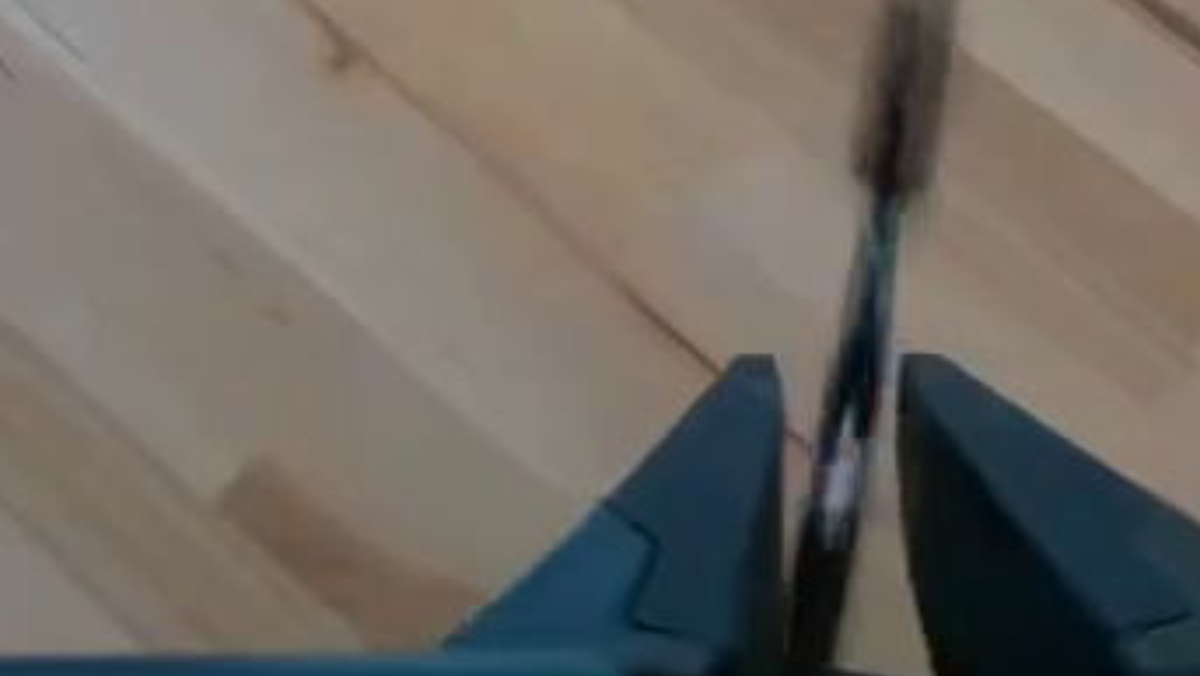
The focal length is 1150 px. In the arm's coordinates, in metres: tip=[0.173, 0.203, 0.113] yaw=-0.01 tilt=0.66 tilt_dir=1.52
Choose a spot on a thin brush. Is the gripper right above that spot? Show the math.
Thin brush: pixel (914, 40)
Going straight down, the gripper lands at: (781, 494)
Gap right in the image ≈ 0.032 m
Gap up in the image ≈ 0.102 m
Image right, in the arm's axes = (cos(yaw), sin(yaw)) = (cos(-0.01), sin(-0.01)) = (1.000, -0.010)
Image up, in the arm's axes = (-sin(yaw), cos(yaw)) = (0.010, 1.000)
Move = gap right × image right + gap up × image up = 0.032 × (1.000, -0.010) + 0.102 × (0.010, 1.000) = (0.033, 0.102) m
New position = tip + move = (0.173, 0.203) + (0.033, 0.102) = (0.206, 0.305) m
Length of the move = √(0.033² + 0.102²) = 0.107 m
Lined up (within 0.02 m)? 0.107 ≥ 0.02, so no
